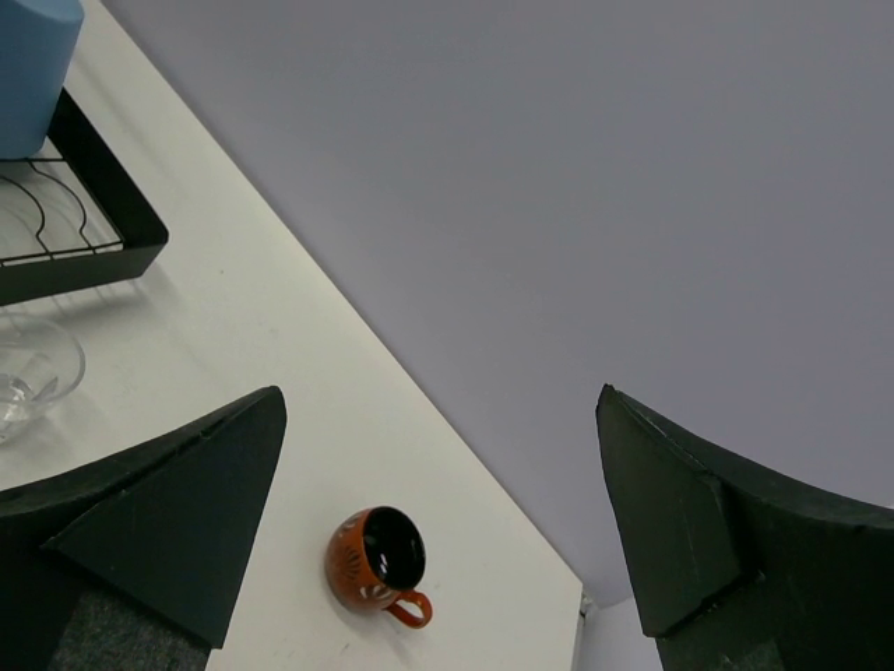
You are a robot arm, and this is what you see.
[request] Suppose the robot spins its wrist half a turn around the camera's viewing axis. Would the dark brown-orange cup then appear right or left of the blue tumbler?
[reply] left
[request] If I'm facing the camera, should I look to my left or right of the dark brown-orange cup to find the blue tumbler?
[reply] right
